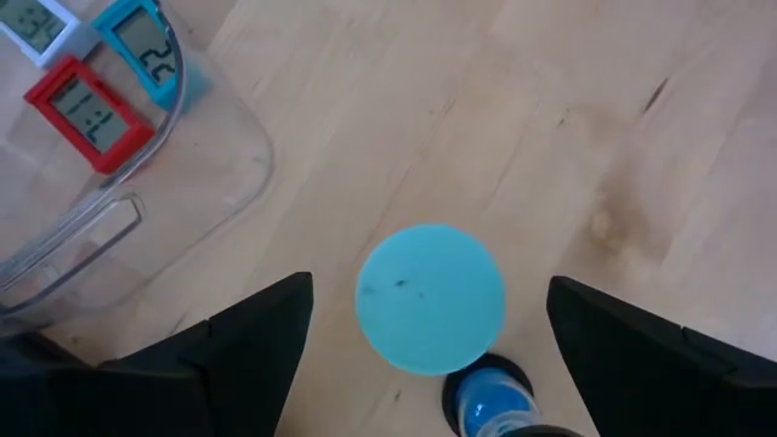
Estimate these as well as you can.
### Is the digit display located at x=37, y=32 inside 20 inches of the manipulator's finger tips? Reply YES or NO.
YES

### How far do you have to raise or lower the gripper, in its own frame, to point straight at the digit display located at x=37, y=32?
up 3.2 inches

